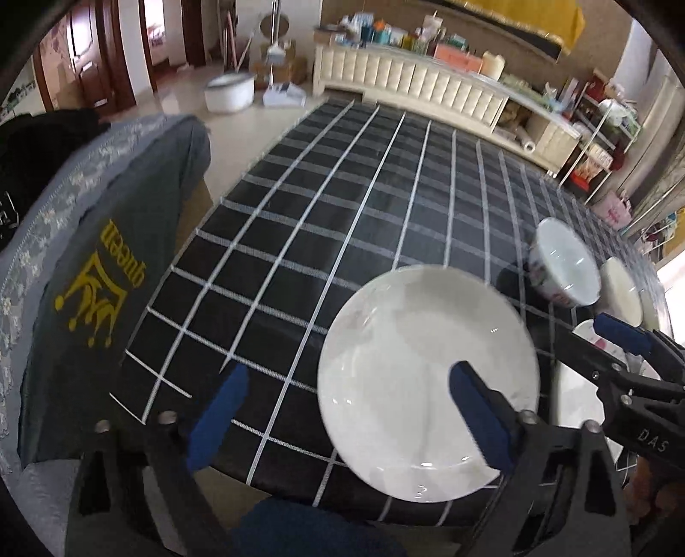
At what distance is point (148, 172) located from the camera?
336 millimetres

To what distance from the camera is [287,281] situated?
0.735 feet

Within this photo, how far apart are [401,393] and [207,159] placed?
600mm

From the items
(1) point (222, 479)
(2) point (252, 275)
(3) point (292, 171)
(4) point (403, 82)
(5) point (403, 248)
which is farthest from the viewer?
(4) point (403, 82)

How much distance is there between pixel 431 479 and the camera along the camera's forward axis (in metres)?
0.140

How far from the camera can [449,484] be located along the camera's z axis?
0.443 feet

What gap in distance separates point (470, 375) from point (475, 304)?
0.127m

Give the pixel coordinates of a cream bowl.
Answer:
[623,286]

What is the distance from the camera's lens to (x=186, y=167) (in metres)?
0.421

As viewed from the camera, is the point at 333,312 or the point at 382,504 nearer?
the point at 382,504

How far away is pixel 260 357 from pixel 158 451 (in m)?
0.145

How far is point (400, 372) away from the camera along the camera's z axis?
0.185 meters

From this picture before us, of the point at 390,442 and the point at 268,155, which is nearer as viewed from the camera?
the point at 390,442

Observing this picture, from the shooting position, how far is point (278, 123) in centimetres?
113.2

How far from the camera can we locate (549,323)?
0.769ft

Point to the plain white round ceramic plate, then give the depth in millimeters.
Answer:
(418,364), 189 millimeters

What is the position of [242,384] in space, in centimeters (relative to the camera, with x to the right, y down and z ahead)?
(-4.3, 4.0, 9.7)

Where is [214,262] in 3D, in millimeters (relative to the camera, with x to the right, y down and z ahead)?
(-125, -24, 224)

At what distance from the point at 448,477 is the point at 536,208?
1.345ft
